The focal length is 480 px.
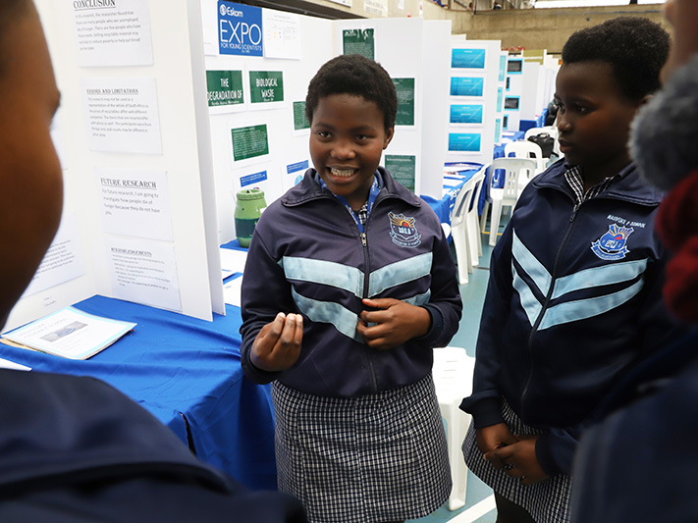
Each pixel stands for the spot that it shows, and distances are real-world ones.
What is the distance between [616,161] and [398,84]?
2074 mm

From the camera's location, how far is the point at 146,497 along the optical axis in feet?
1.01

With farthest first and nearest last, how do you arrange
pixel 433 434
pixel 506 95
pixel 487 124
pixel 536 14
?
1. pixel 536 14
2. pixel 506 95
3. pixel 487 124
4. pixel 433 434

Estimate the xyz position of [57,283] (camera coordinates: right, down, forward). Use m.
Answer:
(-0.96, 0.07, 1.61)

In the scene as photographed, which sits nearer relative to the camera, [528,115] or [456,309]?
[456,309]

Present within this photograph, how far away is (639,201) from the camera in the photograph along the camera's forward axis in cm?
90

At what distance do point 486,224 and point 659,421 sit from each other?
5891mm

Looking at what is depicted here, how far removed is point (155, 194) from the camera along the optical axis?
148 cm

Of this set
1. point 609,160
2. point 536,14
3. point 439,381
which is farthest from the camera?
point 536,14

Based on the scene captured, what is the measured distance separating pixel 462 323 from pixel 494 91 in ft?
8.19

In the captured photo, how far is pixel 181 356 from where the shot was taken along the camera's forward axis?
1.36 m

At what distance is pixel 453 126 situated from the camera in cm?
474

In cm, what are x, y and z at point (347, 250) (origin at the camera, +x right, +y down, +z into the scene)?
(0, -2, 110)

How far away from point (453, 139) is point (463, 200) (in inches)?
43.9

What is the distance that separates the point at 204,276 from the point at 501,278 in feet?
2.90

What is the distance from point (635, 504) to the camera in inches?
9.5

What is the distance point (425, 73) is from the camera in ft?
10.0

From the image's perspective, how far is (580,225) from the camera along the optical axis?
970 mm

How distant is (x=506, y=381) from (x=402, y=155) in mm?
2127

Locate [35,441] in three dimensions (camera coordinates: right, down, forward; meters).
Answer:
(-0.21, 0.12, 0.33)

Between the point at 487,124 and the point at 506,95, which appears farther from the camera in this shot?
the point at 506,95

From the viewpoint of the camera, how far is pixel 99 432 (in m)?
0.36

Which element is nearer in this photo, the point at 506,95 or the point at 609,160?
the point at 609,160
